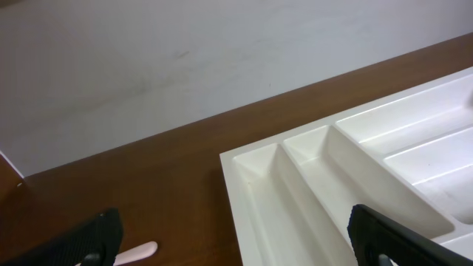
Prompt: Measure the sideways offset of the tray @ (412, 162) from the jaws. Report lengths in inches. Roughly is fine.
Response: right 8

Prompt: In gripper-forward terms, how far away is the tray from the tips (inches)? Roughly is fine.
Response: 7

